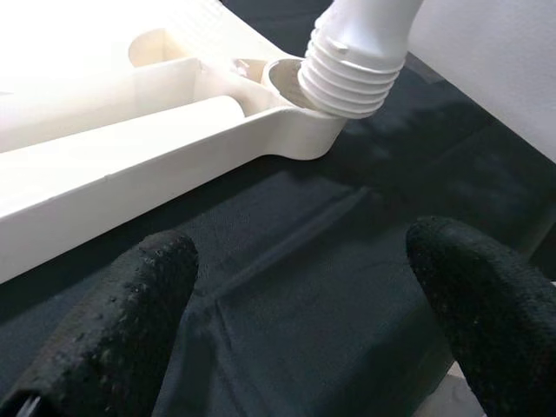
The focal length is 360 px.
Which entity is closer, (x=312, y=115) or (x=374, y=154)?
(x=312, y=115)

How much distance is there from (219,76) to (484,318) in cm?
20.3

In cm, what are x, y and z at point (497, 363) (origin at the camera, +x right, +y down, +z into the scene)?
(4.1, 2.9, 6.5)

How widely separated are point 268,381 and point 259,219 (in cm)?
8.9

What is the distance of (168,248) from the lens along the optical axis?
0.084 metres

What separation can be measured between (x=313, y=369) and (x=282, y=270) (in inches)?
2.06

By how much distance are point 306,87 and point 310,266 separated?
0.364ft

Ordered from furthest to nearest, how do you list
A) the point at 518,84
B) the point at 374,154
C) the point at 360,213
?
1. the point at 518,84
2. the point at 374,154
3. the point at 360,213

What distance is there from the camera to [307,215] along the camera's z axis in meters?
0.222

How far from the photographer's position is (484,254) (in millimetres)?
73

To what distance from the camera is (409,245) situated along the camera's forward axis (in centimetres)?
10.1

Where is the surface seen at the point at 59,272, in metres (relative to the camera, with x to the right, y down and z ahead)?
(-0.097, 0.027, 0.156)

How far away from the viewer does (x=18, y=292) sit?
0.147 m

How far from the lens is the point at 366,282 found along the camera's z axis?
0.203m

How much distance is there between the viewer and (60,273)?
0.511 ft

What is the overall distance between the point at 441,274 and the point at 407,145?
25.1cm

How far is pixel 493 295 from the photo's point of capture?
68mm

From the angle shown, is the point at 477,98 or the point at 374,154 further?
the point at 477,98

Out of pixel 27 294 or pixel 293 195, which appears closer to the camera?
pixel 27 294

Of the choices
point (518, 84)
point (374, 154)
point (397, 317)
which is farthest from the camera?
point (518, 84)

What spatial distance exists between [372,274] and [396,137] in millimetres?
157

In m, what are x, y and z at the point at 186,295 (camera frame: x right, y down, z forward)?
(-0.024, 0.022, 0.092)

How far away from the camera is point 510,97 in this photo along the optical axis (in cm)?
41.6
